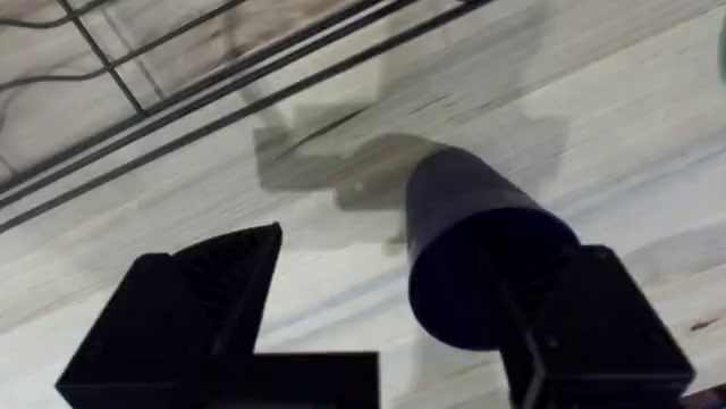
Between the spot at pixel <94, 185> and the spot at pixel <137, 21>, the one closer to the camera is the spot at pixel <137, 21>.
Seen from the camera, the spot at pixel <99, 110> lies at a depth of twenty-four centimetres.
The spot at pixel <462, 115> appears at a camera distance of twenty-five centimetres.
The estimated distance from the spot at pixel <94, 185> to the spot at pixel <137, 21> is eleven centimetres.
From where the picture was taken, the spot at pixel <462, 110> is about twenty-five centimetres away.
The camera is separated from the spot at pixel <78, 157> by twenty-five centimetres.
From the spot at pixel <439, 148> to the spot at pixel <78, 157> it is twenty-two centimetres.
